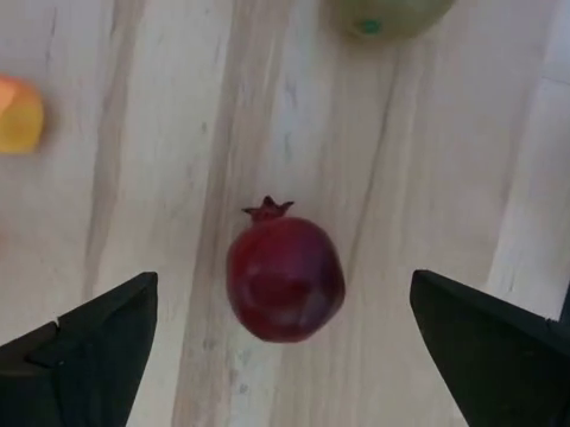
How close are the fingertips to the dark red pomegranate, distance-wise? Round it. 2 centimetres from the fingertips.
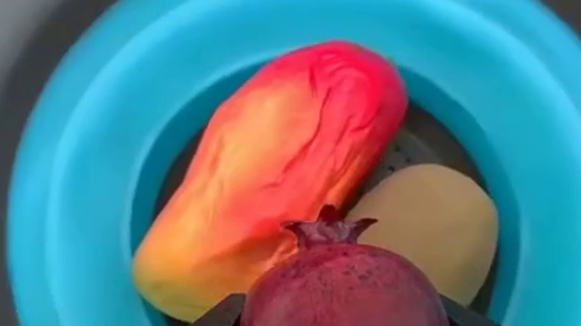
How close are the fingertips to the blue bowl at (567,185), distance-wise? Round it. 9 centimetres from the fingertips.
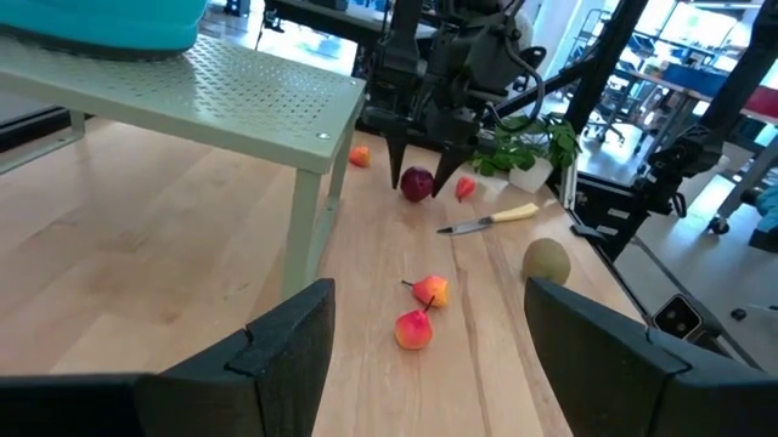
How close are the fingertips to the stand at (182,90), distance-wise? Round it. 23 centimetres from the fingertips.
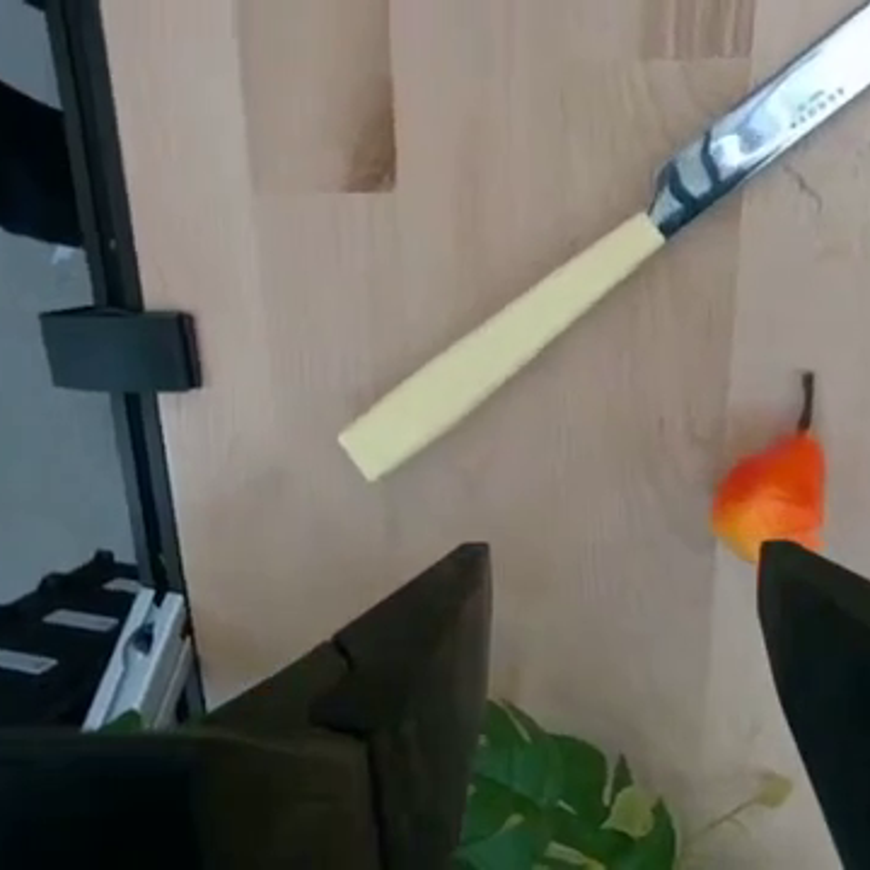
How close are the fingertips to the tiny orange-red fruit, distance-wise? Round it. 10 centimetres from the fingertips.
